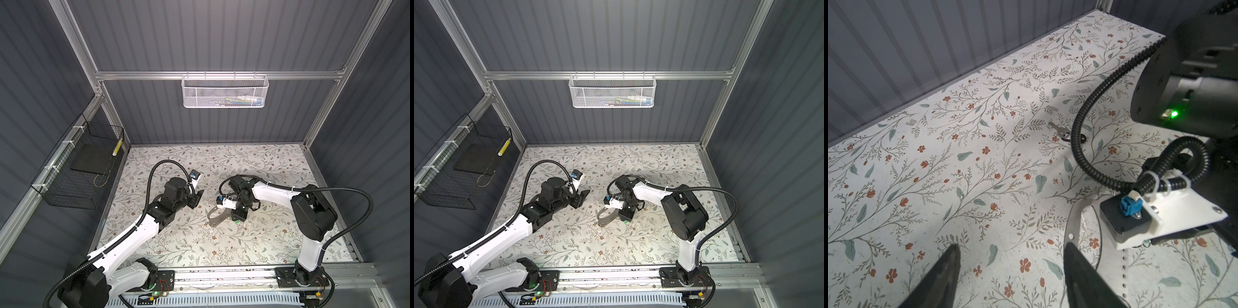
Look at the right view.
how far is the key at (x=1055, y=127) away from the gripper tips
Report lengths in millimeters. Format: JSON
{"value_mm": 303}
